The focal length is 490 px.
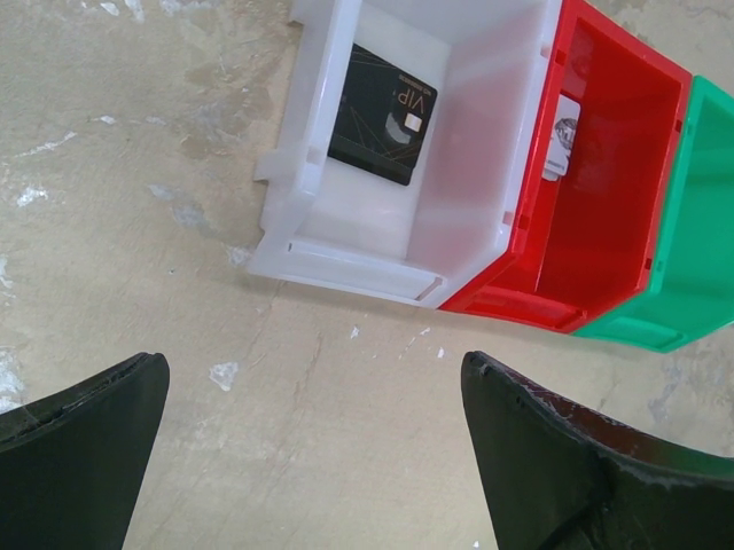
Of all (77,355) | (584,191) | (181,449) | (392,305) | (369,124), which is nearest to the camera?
(77,355)

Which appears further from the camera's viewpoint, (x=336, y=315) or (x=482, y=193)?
(x=336, y=315)

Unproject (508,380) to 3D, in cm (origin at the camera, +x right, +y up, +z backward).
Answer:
(3.2, -2.4, -11.5)

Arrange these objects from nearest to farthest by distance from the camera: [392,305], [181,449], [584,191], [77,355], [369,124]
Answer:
[77,355], [181,449], [369,124], [392,305], [584,191]

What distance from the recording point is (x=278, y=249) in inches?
9.28

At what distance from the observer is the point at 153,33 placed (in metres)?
0.241

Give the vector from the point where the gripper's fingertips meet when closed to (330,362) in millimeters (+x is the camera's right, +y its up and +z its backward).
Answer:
(-6, -29, -162)

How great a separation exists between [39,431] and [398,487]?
302 mm

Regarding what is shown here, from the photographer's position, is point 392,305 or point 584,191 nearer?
point 392,305

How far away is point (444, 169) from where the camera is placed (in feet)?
1.000

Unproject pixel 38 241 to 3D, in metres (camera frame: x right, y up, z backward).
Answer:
(-0.158, 0.016, -0.226)

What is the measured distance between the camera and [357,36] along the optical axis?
0.289m

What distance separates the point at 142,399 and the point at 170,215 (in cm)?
15.1

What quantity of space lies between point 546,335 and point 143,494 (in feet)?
1.004

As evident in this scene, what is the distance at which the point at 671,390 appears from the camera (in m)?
0.488

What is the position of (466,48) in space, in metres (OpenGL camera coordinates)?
(0.060, 0.138, -0.305)

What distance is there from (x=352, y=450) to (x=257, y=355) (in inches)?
3.78

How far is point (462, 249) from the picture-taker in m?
0.274

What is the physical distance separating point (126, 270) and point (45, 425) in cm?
17.8

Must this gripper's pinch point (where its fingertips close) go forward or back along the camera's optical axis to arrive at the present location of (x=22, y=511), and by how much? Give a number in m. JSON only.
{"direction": "back", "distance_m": 0.072}

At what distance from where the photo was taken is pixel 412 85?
306 mm

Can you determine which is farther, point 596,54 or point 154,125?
point 596,54

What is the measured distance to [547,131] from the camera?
26.5 centimetres

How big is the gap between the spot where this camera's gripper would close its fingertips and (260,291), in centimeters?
14.3

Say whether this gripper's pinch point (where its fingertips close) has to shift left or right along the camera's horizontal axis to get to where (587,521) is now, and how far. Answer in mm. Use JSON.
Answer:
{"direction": "right", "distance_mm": 51}

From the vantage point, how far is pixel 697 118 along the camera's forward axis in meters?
0.323

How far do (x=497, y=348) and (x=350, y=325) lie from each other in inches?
4.96
